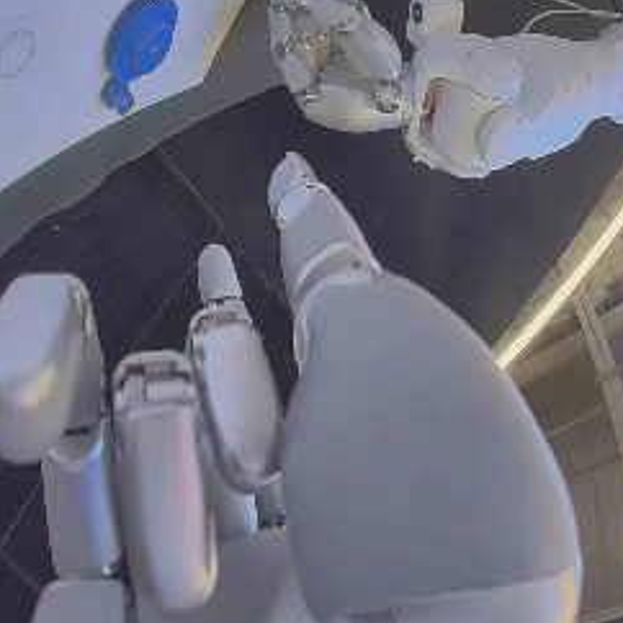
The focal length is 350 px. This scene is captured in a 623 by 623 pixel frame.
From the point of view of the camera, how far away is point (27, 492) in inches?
19.50

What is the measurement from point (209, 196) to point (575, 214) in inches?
46.86

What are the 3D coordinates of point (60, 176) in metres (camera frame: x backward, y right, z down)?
(-0.243, -0.213, -0.093)

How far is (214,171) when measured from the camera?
951mm

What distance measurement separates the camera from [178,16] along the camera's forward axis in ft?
0.782

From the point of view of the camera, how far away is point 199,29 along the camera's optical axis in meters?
0.282

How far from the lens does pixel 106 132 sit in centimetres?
27.0

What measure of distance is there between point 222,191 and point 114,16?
0.827 m

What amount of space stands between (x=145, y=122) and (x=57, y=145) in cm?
13.1

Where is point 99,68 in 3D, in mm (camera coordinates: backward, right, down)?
(-198, -151, -139)

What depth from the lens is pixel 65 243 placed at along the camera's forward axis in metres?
0.675

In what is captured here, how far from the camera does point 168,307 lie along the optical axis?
2.660 feet

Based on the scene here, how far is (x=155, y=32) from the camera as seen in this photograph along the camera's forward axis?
7.82 inches

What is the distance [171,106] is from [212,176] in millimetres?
631

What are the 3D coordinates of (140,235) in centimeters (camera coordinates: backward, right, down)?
(-80.7, -43.0, -15.4)

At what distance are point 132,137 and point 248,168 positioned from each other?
0.650m

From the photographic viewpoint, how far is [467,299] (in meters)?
1.145
